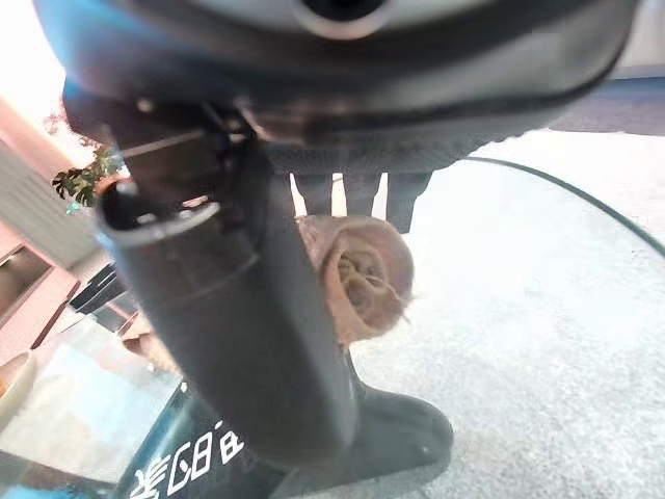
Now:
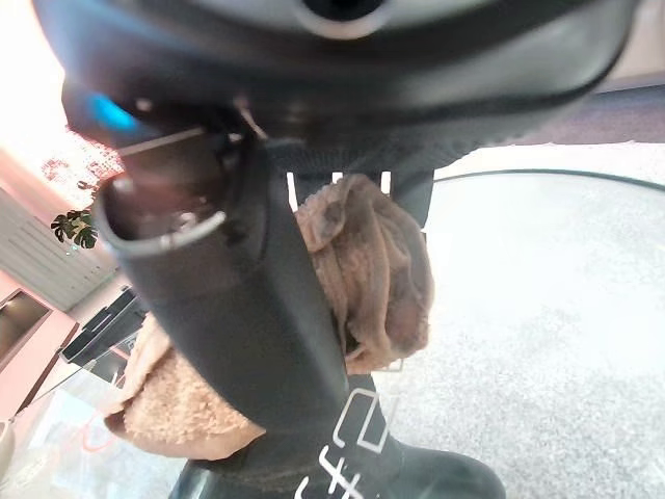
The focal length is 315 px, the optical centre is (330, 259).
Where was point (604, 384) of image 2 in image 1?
[552, 351]
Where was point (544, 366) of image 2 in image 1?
[504, 334]
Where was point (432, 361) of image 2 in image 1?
[408, 327]
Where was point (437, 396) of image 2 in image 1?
[409, 356]
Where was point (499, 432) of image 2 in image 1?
[457, 388]
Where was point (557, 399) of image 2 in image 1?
[510, 362]
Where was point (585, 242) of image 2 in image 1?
[560, 227]
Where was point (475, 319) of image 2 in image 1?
[451, 292]
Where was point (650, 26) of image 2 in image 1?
[650, 19]
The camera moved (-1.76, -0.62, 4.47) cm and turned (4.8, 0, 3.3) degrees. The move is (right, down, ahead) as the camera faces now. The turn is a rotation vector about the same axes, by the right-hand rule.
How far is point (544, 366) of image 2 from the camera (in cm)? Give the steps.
Match in image 1: (504, 334)
Lens distortion: small
Corrected for the turn = (504, 334) rotated by (-4.8, 0, -3.3) degrees = (513, 352)
Shift in x = 513 - 544 = -31 px
Pixels from centre = 513 - 330 = 183 px
Depth = (focal length * move right - pixels from centre * move ahead) / shift = (315 * (-1.76) - 183 * 4.47) / (-31) = (-554.4 - 818.01) / (-31) = -1372.41 / (-31) = 44.3 cm
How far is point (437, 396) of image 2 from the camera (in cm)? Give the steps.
Match in image 1: (409, 356)
Lens distortion: small
Corrected for the turn = (409, 356) rotated by (-4.8, 0, -3.3) degrees = (418, 381)
Shift in x = 418 - 437 = -19 px
Pixels from centre = 418 - 330 = 88 px
Depth = (focal length * move right - pixels from centre * move ahead) / shift = (315 * (-1.76) - 88 * 4.47) / (-19) = (-554.4 - 393.36) / (-19) = -947.76 / (-19) = 49.9 cm
